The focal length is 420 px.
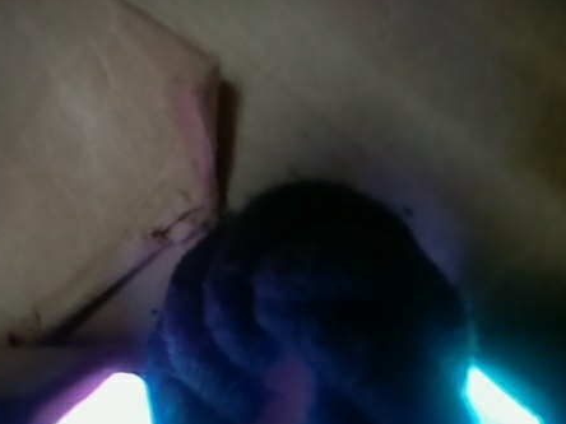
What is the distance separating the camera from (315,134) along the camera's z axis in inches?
2.41

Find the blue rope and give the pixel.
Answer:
[310, 352]

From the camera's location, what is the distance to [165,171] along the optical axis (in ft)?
0.21

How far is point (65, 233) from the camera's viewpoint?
0.215 feet

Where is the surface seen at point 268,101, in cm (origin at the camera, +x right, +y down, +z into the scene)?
(-0.2, -1.6, 6.1)

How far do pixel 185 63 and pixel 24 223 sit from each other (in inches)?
1.42

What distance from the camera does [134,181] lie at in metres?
0.07

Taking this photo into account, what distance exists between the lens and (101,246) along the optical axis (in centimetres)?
6.6

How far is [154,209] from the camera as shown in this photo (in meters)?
0.07

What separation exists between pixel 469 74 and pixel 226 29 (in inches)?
1.35

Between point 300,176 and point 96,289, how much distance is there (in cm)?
3.8

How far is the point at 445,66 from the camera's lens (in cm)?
5.7

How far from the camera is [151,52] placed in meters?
0.06

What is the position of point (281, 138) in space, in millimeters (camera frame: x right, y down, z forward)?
(0, -11, 62)
